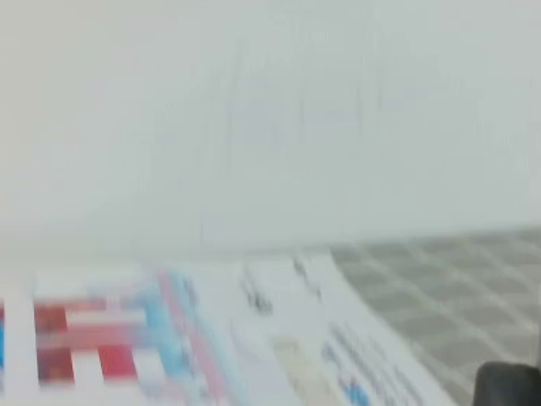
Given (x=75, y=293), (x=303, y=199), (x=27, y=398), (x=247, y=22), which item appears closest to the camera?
(x=27, y=398)

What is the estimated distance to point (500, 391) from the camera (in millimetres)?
103

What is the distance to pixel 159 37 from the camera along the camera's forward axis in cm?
56.9

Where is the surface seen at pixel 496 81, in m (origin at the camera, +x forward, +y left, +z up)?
(0.690, -0.176, 0.095)

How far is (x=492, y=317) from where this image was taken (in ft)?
1.855

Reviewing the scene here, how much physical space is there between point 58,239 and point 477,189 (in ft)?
1.132

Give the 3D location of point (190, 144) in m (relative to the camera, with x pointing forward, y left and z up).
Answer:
(0.605, 0.056, 0.042)

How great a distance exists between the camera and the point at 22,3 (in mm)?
526

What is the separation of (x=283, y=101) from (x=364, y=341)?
199 mm

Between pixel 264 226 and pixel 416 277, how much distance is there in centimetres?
12.0

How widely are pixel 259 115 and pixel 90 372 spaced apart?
249 mm

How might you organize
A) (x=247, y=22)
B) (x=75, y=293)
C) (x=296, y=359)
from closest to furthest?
(x=296, y=359) → (x=75, y=293) → (x=247, y=22)

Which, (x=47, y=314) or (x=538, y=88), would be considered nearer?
(x=47, y=314)

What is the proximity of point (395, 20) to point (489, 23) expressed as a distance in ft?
0.268

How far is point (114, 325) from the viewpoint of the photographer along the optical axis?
0.492 metres

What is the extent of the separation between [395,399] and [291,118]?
0.253 m

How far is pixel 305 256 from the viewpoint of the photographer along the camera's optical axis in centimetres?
62.8

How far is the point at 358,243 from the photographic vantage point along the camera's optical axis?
67.9cm

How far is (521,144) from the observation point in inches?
28.45

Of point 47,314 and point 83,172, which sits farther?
point 83,172

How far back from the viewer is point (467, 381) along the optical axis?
0.481 metres

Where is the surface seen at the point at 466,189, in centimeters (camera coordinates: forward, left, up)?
(71.7, -16.1, 1.1)
